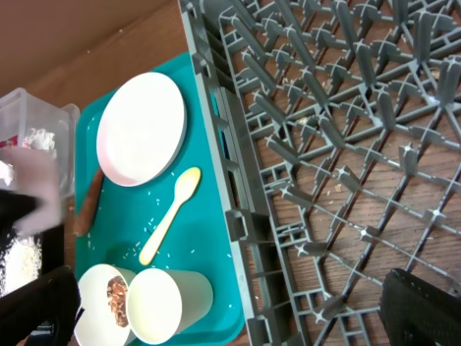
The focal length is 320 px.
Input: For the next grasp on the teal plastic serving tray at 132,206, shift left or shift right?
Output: Left, as far as I can tell.
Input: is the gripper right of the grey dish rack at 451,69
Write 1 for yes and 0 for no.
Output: 0
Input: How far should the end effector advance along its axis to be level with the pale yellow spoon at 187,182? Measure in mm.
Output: The pale yellow spoon at 187,182 is 326mm ahead.
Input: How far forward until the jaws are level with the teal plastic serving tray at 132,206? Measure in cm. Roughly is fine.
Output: About 36cm along the axis.
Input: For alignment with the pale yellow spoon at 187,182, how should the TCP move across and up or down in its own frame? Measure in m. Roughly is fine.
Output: In the tool frame, pointing the fingers straight at the pale yellow spoon at 187,182 calls for a shift of 0.06m to the left and 0.13m down.
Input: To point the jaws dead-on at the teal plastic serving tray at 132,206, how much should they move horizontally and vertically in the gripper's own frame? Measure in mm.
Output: It's 154mm to the left and 192mm down in the gripper's frame.
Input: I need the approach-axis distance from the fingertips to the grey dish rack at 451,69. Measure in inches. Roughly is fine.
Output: Something like 7in.
